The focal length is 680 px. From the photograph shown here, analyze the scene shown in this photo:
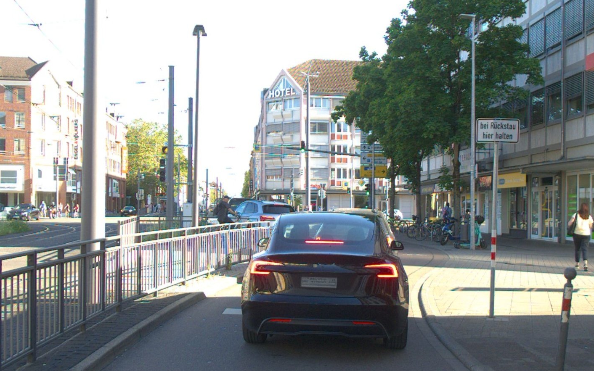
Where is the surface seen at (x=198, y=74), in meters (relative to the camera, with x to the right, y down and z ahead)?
(-1.86, -2.00, 12.88)

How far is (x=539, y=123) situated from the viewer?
3258cm

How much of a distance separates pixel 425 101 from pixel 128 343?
28.6m

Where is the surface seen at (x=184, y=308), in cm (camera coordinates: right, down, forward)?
(-163, 169, 969)

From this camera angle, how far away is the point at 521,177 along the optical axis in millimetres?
30388

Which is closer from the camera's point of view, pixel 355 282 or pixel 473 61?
pixel 355 282

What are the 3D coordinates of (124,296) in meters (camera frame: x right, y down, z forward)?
(-2.27, 1.39, 8.86)

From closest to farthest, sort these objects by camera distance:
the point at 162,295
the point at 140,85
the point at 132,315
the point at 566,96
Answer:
the point at 132,315, the point at 162,295, the point at 140,85, the point at 566,96

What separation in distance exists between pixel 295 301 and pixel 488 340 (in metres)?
2.54

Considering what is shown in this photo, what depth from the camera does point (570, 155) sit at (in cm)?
2942

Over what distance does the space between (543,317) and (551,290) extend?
11.4 ft

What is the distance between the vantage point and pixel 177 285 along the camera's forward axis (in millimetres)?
11512

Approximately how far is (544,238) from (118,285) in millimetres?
27004

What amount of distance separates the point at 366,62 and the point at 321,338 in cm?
3829

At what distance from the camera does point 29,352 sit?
577 centimetres

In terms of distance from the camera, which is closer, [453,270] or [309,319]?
[309,319]

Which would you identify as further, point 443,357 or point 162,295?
point 162,295

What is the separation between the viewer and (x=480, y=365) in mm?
6664

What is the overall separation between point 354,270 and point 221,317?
9.89ft

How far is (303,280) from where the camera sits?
6.83m

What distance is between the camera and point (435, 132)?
27.8 metres

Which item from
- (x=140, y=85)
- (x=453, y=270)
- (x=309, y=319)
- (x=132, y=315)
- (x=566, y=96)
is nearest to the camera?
(x=309, y=319)

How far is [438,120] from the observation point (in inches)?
1111
